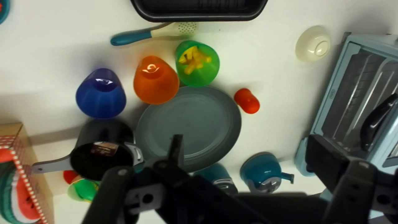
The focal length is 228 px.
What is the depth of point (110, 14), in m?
0.384
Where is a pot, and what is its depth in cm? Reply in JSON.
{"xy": [107, 130], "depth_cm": 43.7}
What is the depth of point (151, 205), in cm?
11.6
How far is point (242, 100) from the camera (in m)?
0.517
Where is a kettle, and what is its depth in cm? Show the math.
Location: (263, 172)
Endpoints: (252, 155), (276, 189)
Size in pixels = √((276 - 252)² + (189 - 155)²) = 42 px
True size ≈ 11.7 cm
Distance = focal length × true size / size in pixels = 228 × 11.7 / 42 = 63.5 cm
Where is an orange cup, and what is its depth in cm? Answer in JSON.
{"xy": [156, 84], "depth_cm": 45.9}
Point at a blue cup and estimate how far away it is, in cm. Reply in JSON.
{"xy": [101, 98], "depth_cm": 43.6}
